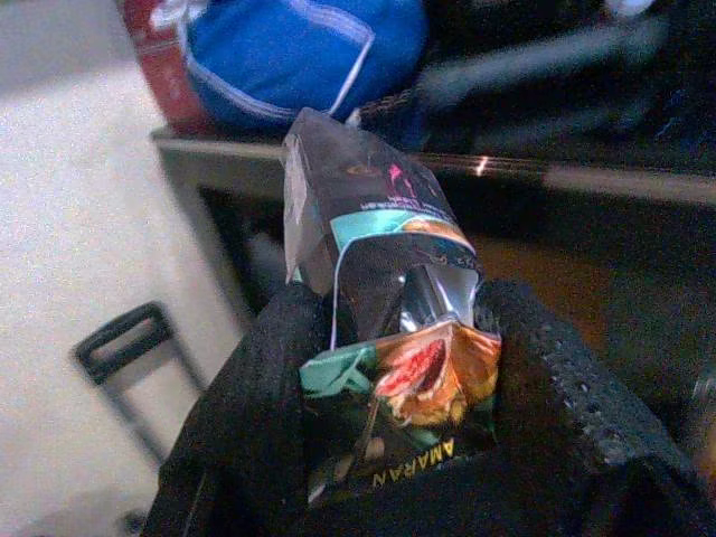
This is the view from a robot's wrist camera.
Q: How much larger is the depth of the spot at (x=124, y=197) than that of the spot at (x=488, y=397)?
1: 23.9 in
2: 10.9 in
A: 1
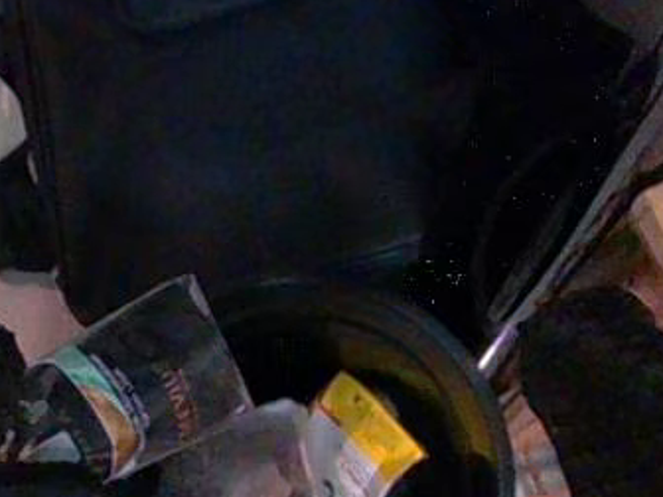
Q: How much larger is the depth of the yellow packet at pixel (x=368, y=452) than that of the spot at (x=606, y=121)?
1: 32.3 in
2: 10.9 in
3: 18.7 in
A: 2
